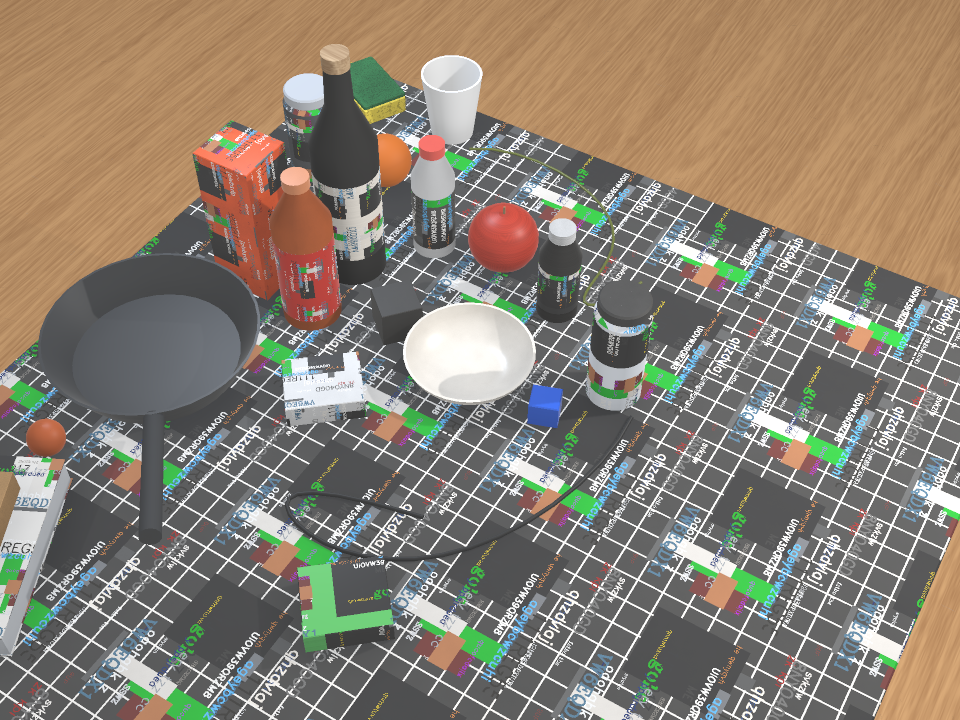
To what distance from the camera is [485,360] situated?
1413 mm

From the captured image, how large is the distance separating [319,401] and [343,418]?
35 millimetres

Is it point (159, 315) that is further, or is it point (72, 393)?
point (159, 315)

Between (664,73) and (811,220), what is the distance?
1.967 feet

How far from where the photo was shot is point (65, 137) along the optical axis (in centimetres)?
296.4

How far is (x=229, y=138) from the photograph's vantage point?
1.372 m

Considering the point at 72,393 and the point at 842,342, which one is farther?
the point at 842,342

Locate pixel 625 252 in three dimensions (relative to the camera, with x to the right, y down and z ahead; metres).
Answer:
(0.177, -0.131, 1.533)

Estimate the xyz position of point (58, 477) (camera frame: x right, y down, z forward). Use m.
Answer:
(-0.423, 0.118, 1.268)

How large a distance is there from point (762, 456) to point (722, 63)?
6.719ft

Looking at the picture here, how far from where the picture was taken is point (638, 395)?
1.368m

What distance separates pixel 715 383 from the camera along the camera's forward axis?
1.399 meters

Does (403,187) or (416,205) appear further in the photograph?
(403,187)

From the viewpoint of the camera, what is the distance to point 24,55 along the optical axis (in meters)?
3.172

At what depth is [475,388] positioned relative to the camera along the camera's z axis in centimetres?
138.6

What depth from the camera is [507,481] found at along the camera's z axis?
1.310 metres

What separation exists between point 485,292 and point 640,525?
0.361 metres
